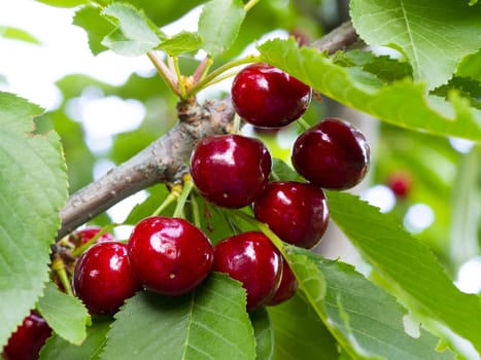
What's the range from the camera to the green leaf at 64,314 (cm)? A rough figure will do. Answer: Its depth is about 31 cm.
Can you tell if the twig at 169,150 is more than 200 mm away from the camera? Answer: yes
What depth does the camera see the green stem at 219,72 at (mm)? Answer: It's roughly 349 mm from the lens.
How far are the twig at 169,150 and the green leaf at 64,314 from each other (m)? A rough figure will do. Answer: It comes to 0.08 m.
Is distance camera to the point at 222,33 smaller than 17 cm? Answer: no
